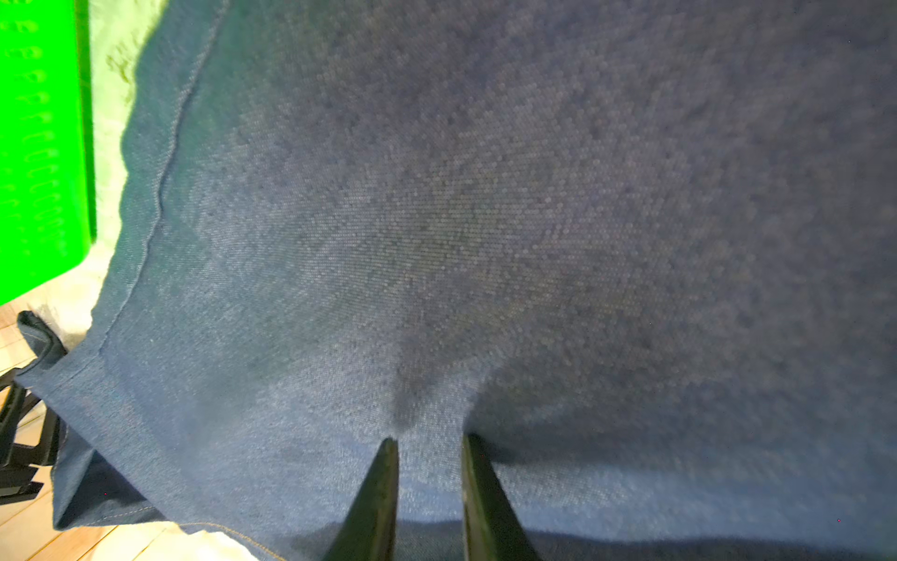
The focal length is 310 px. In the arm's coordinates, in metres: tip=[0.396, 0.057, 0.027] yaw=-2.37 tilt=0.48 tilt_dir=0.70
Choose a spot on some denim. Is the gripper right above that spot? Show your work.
Denim: at (537, 225)
Where the gripper would land: (432, 438)
Error right in the image ≈ 0.022 m
Error up in the image ≈ 0.067 m
Image right, in the arm's axes = (cos(yaw), sin(yaw)) = (cos(-2.37), sin(-2.37)) = (-0.717, -0.697)
Image up, in the arm's axes = (-sin(yaw), cos(yaw)) = (0.697, -0.717)
Move = error right × image right + error up × image up = 0.022 × (-0.717, -0.697) + 0.067 × (0.697, -0.717) = (0.031, -0.063) m
New position = tip + move = (0.396, 0.057) + (0.031, -0.063) = (0.427, -0.006) m
Length of the move = √(0.031² + (-0.063)²) = 0.070 m
Lined up (within 0.02 m)? 0.070 ≥ 0.02, so no
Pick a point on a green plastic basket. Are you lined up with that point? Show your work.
Green plastic basket: at (54, 190)
Where the gripper would land: (432, 438)
Error right in the image ≈ -0.169 m
Error up in the image ≈ 0.061 m
Image right, in the arm's axes = (cos(yaw), sin(yaw)) = (cos(-2.37), sin(-2.37)) = (-0.717, -0.697)
Image up, in the arm's axes = (-sin(yaw), cos(yaw)) = (0.697, -0.717)
Move = error right × image right + error up × image up = -0.169 × (-0.717, -0.697) + 0.061 × (0.697, -0.717) = (0.164, 0.074) m
New position = tip + move = (0.396, 0.057) + (0.164, 0.074) = (0.560, 0.131) m
Length of the move = √(0.164² + 0.074²) = 0.180 m
Lined up (within 0.02 m)? 0.180 ≥ 0.02, so no
